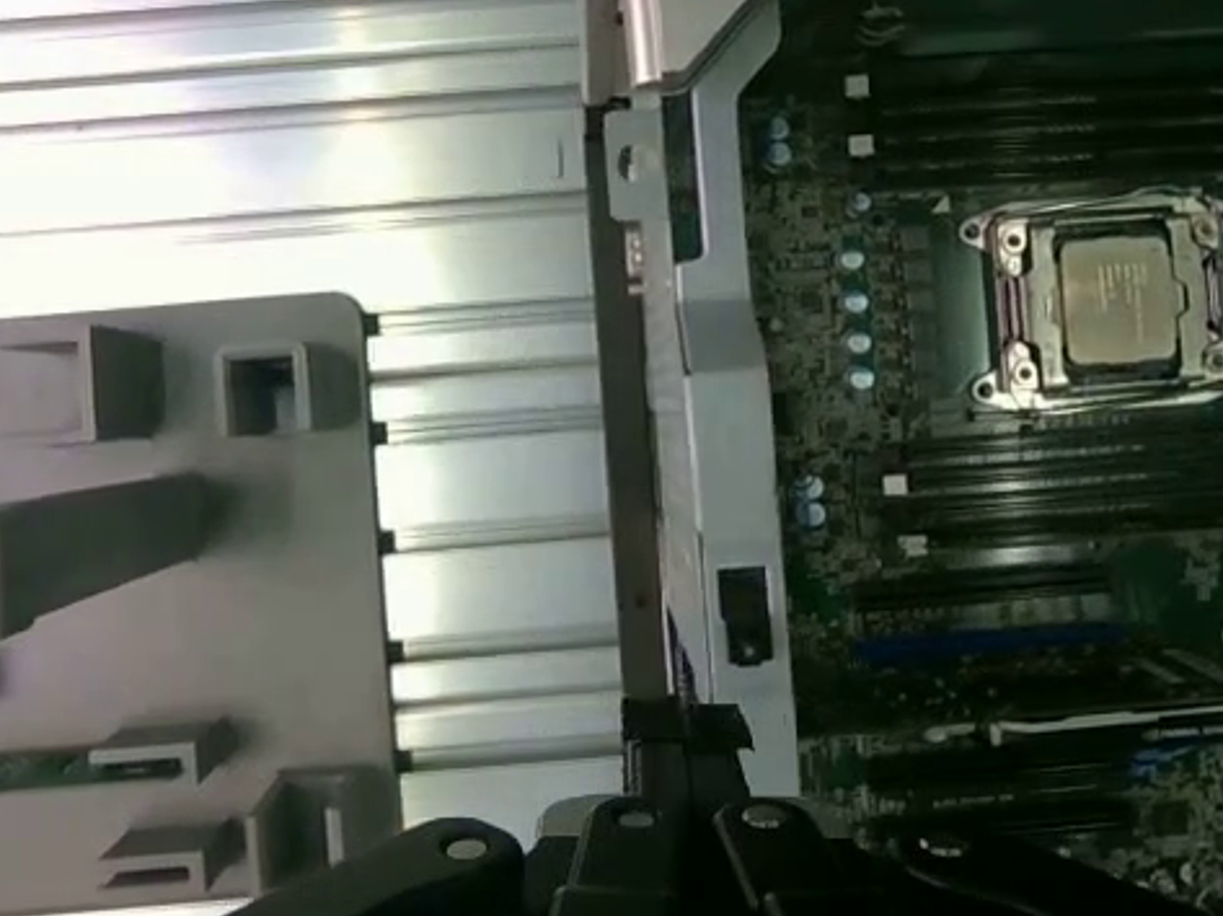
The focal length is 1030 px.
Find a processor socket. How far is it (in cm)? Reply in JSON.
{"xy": [1113, 288], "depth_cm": 35.5}
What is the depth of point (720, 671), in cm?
20.5
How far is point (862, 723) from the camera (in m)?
0.289
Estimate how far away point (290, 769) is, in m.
0.361
